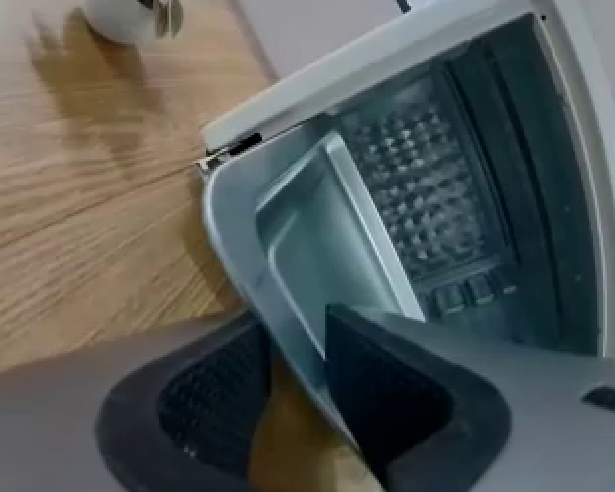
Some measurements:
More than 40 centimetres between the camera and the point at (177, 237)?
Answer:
nope
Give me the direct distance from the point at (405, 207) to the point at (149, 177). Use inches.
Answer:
About 14.1 inches.
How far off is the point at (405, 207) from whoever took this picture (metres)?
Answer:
The depth is 0.430 metres.
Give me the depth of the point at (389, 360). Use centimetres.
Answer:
8.0 centimetres.
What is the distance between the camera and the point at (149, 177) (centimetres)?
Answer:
The camera is 16.2 centimetres from the point at (149, 177).
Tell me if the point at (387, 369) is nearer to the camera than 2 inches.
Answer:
nope
